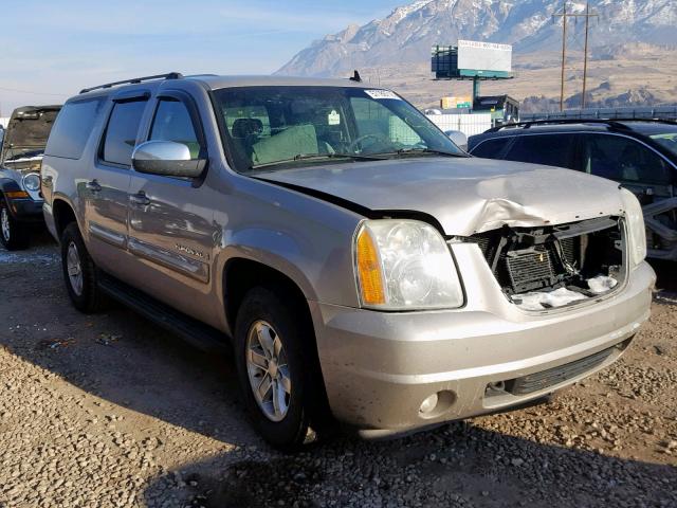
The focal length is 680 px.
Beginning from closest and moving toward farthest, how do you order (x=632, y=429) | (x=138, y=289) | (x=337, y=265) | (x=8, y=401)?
(x=337, y=265), (x=632, y=429), (x=8, y=401), (x=138, y=289)

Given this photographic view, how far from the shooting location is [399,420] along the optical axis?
9.36 feet

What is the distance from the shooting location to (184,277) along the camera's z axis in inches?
159

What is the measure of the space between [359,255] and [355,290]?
0.14 meters

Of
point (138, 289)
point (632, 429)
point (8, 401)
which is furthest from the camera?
point (138, 289)

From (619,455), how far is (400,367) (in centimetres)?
139

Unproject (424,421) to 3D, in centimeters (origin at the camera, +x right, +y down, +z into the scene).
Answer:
(36, 71, 289)

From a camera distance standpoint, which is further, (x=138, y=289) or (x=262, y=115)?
(x=138, y=289)

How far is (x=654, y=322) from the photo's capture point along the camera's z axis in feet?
18.0

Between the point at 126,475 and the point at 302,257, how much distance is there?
4.59 ft

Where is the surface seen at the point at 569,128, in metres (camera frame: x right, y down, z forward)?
(2.49, -1.35, 7.37)

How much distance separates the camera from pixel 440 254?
112 inches

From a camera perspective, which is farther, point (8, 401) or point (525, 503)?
point (8, 401)

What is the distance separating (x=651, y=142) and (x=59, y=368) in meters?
5.64

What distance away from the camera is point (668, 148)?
21.5 ft

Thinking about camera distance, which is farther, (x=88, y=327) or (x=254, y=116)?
(x=88, y=327)

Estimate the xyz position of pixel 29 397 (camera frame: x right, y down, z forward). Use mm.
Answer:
(-1949, 903, 4301)

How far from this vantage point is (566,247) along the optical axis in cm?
343

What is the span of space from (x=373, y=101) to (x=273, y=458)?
8.26 feet

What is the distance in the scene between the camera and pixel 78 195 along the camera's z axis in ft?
18.5

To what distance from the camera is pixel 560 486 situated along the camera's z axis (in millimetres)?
3064

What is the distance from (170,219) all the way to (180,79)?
1042 millimetres

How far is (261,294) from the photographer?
331 cm
